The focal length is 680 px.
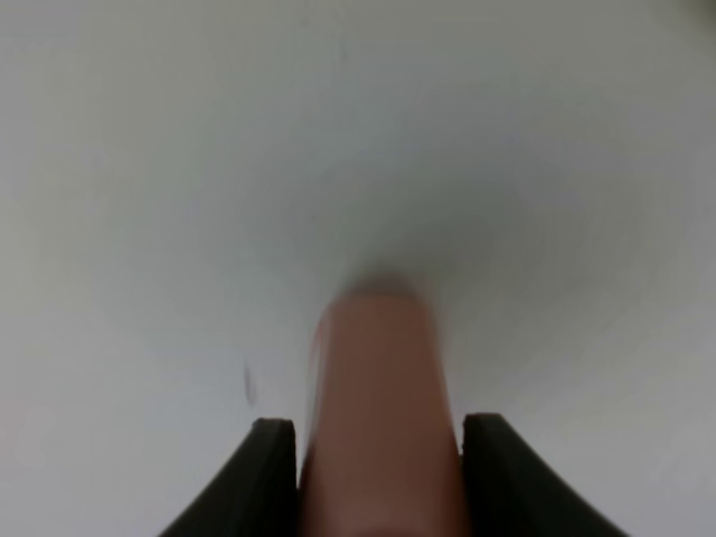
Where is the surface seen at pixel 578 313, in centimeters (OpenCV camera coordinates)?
(5.8, 1.2, 17.9)

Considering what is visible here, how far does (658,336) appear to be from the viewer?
0.177 metres

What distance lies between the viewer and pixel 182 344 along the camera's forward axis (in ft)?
0.662

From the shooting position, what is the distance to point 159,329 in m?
0.201

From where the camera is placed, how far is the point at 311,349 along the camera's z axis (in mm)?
195

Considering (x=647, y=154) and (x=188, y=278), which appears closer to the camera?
(x=647, y=154)

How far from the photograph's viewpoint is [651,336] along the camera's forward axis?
0.582 ft

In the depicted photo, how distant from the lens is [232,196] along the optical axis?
182 mm

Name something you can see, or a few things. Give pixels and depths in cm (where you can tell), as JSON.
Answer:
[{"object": "pink bottle", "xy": [378, 415]}, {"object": "white desk", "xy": [335, 135], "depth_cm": 17.2}]

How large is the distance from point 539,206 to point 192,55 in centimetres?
9.4

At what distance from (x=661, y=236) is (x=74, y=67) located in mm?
154

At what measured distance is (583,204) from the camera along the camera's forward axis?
16.9cm

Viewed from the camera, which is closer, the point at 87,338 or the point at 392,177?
the point at 392,177

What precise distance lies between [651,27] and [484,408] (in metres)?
0.106

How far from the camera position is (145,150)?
0.181m

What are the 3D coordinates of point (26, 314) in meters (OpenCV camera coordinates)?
(-0.099, 0.015, 0.207)

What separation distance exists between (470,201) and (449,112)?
0.076 ft
